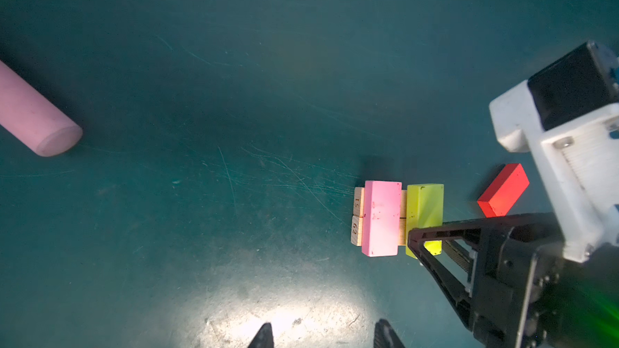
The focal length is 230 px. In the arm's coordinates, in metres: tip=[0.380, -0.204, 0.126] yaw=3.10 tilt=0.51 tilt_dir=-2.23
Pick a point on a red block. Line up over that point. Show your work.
Red block: at (498, 199)
Spot straight below the gripper: (279, 248)
Offset right in the image ≈ 0.238 m
Offset up in the image ≈ 0.037 m
Image right, in the arm's axes = (cos(yaw), sin(yaw)) = (cos(3.10), sin(3.10)) = (-0.999, 0.042)
Image up, in the arm's axes = (-sin(yaw), cos(yaw)) = (-0.042, -0.999)
Move = offset right * image right + offset up * image up = 0.238 * (-0.999, 0.042) + 0.037 * (-0.042, -0.999) = (-0.239, -0.027) m
Target = tip + move = (0.380, -0.204) + (-0.239, -0.027) = (0.141, -0.231) m
Length of the move = sqrt((-0.239)^2 + (-0.027)^2) = 0.241 m
Lined up to begin with (within 0.02 m)? 0.241 >= 0.02, so no
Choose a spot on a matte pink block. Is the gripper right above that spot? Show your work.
Matte pink block: at (47, 128)
Spot straight below the gripper: (279, 248)
Offset right in the image ≈ -0.133 m
Offset up in the image ≈ 0.085 m
Image right, in the arm's axes = (cos(yaw), sin(yaw)) = (cos(3.10), sin(3.10)) = (-0.999, 0.042)
Image up, in the arm's axes = (-sin(yaw), cos(yaw)) = (-0.042, -0.999)
Move = offset right * image right + offset up * image up = -0.133 * (-0.999, 0.042) + 0.085 * (-0.042, -0.999) = (0.129, -0.091) m
Target = tip + move = (0.380, -0.204) + (0.129, -0.091) = (0.509, -0.295) m
Length of the move = sqrt(0.129^2 + (-0.091)^2) = 0.158 m
Lined up (within 0.02 m)? 0.158 >= 0.02, so no
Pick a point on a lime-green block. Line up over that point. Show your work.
Lime-green block: at (424, 196)
Spot straight below the gripper: (279, 248)
Offset right in the image ≈ 0.113 m
Offset up in the image ≈ 0.044 m
Image right, in the arm's axes = (cos(yaw), sin(yaw)) = (cos(3.10), sin(3.10)) = (-0.999, 0.042)
Image up, in the arm's axes = (-sin(yaw), cos(yaw)) = (-0.042, -0.999)
Move = offset right * image right + offset up * image up = 0.113 * (-0.999, 0.042) + 0.044 * (-0.042, -0.999) = (-0.115, -0.039) m
Target = tip + move = (0.380, -0.204) + (-0.115, -0.039) = (0.265, -0.243) m
Length of the move = sqrt((-0.115)^2 + (-0.039)^2) = 0.121 m
Lined up to begin with (within 0.02 m)? 0.121 >= 0.02, so no
